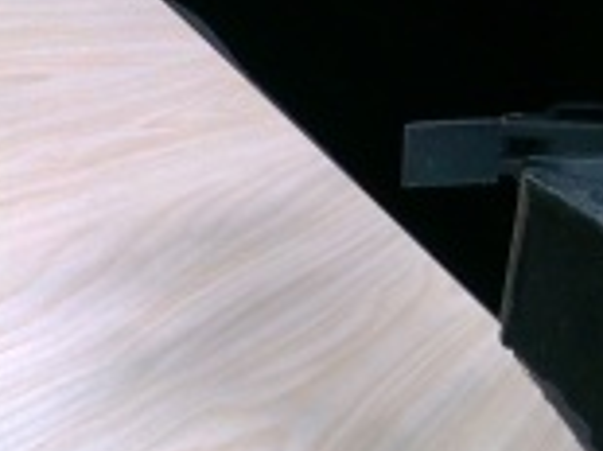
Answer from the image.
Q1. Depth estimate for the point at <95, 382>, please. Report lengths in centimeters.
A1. 35.6cm

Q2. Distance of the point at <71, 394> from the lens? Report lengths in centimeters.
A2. 34.5cm

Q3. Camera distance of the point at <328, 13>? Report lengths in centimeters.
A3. 152.7cm

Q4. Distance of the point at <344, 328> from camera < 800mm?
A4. Yep

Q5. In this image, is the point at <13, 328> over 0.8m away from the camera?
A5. Nope

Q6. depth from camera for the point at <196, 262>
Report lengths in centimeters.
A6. 44.6cm

